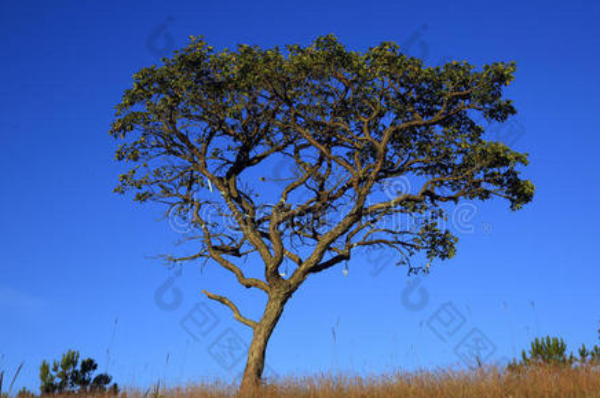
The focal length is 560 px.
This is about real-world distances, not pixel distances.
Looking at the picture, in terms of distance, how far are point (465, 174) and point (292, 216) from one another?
539 cm

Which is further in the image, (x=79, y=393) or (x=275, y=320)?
(x=275, y=320)

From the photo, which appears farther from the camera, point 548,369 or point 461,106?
point 461,106

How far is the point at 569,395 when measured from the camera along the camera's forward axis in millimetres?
8456

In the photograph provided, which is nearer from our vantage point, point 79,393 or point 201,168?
point 79,393

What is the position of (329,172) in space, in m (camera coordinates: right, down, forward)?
(0.92, -0.81, 17.42)

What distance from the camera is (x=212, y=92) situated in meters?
17.0

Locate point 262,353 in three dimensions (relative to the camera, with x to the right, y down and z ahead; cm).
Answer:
(-103, 423, 1557)

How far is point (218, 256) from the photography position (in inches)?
689

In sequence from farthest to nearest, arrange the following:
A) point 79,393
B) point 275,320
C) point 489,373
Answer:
1. point 275,320
2. point 79,393
3. point 489,373

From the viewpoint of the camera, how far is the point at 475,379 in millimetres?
9894

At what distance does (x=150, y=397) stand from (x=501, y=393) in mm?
6388

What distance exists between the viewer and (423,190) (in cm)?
1683

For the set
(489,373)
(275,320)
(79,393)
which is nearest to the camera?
(489,373)

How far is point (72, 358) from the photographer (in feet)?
62.2

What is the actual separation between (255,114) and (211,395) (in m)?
9.41

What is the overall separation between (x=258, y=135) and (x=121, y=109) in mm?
4135

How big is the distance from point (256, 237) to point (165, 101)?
4.81m

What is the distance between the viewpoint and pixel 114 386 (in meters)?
17.1

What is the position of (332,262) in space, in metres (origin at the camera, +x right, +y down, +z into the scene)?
(0.95, 1.84, 16.43)

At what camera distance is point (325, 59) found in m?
15.3

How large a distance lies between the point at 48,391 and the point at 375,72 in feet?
46.3

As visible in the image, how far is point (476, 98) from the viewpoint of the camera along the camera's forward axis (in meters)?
16.4
